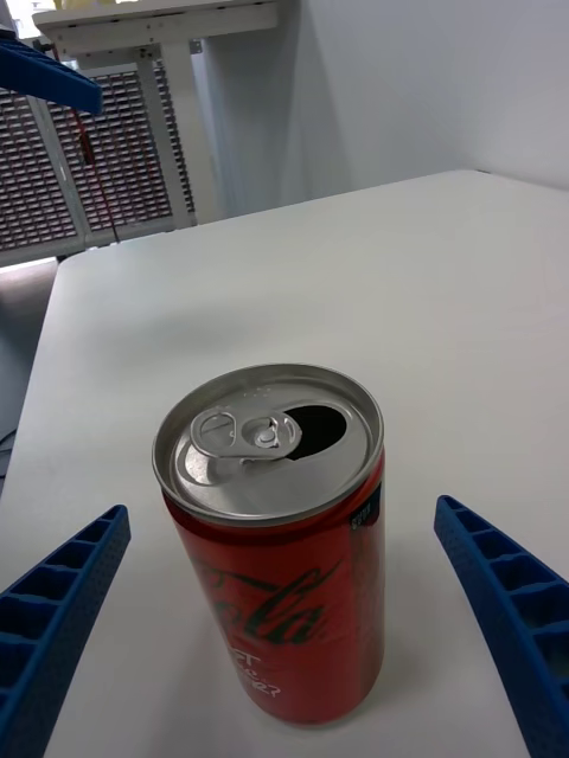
**What's the can's width?**
46 mm

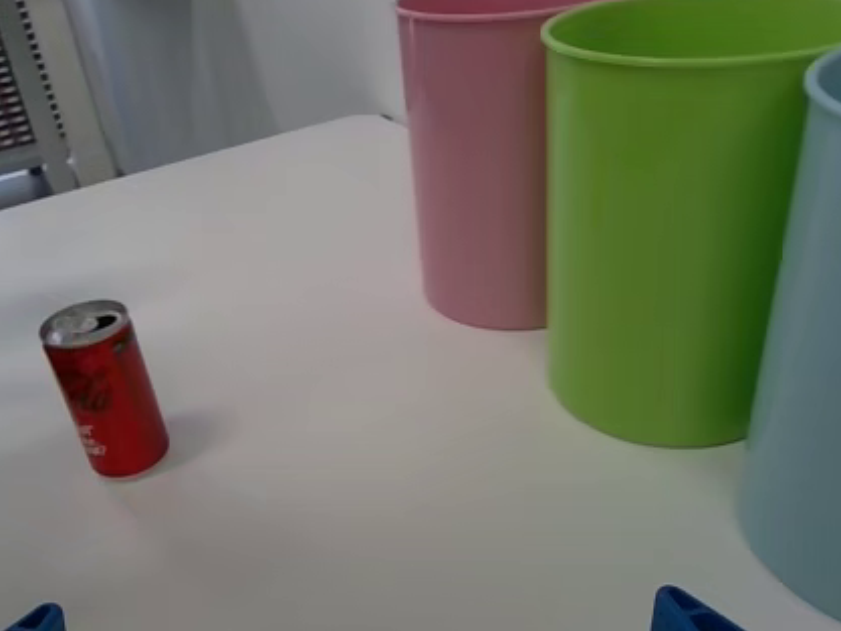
**What's the red can's width?**
50 mm

